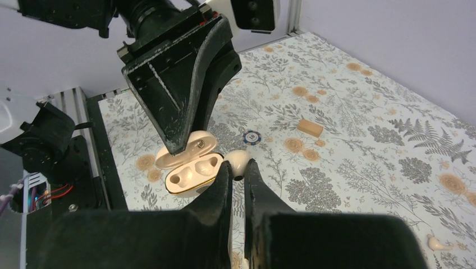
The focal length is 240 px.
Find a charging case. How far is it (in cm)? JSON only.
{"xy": [195, 163], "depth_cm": 19.7}
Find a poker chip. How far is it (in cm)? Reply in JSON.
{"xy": [252, 137], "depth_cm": 52.1}
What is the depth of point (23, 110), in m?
0.341
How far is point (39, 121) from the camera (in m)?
0.361
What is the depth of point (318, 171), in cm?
45.9
